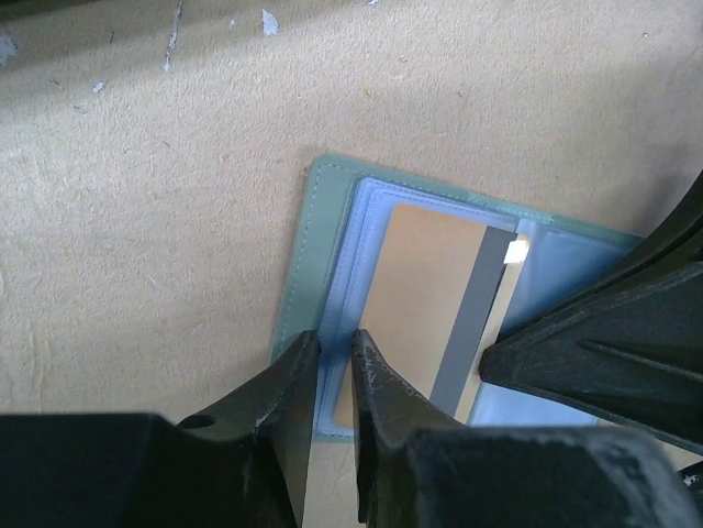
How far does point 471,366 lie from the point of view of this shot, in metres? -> 0.171 m
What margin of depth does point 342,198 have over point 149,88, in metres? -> 0.022 m
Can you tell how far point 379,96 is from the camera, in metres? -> 0.145 m
